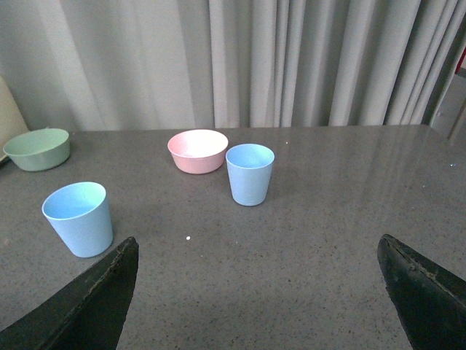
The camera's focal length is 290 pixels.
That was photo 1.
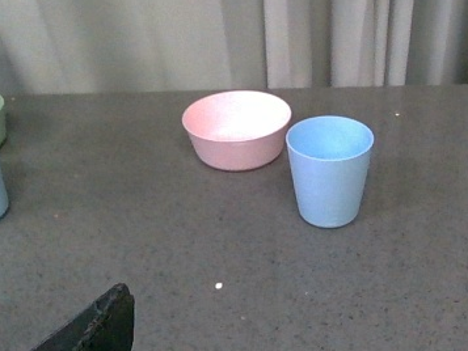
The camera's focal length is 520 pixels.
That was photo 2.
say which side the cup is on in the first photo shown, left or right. left
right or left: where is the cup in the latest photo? right
